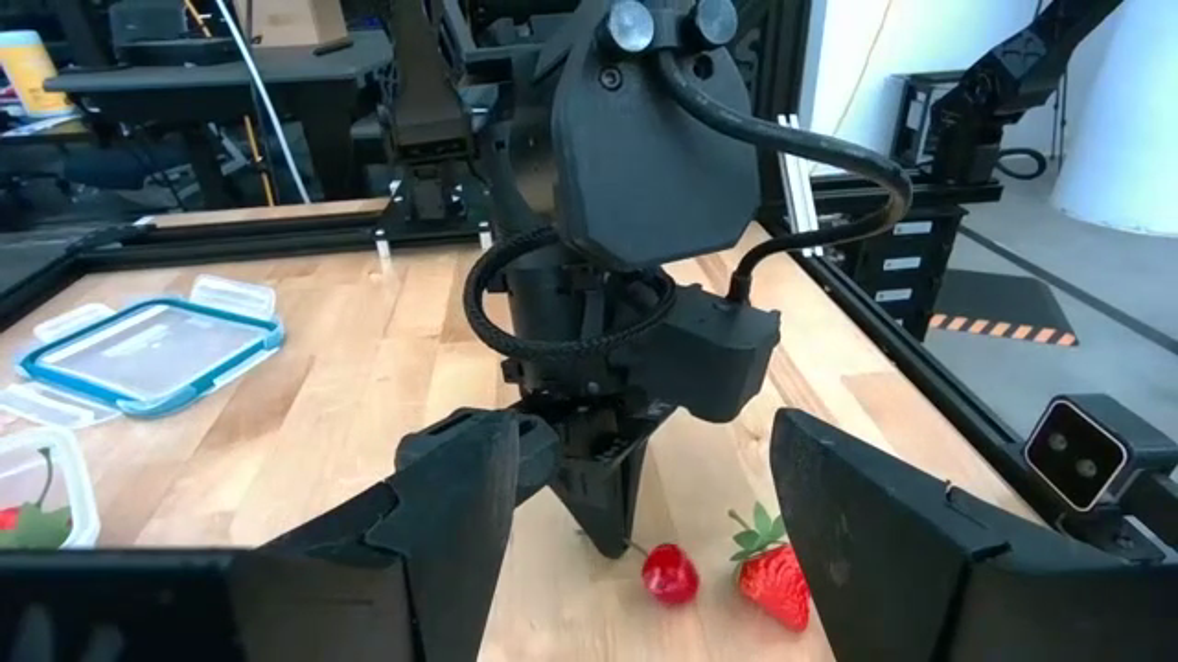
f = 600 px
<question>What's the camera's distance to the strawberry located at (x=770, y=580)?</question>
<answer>It's roughly 25.1 cm from the lens.</answer>
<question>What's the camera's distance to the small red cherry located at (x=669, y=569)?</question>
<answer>It's roughly 26.7 cm from the lens.</answer>
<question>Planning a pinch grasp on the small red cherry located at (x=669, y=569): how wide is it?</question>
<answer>2.7 cm</answer>
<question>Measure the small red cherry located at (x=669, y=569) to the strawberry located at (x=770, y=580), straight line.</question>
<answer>Somewhere around 4.4 cm.</answer>
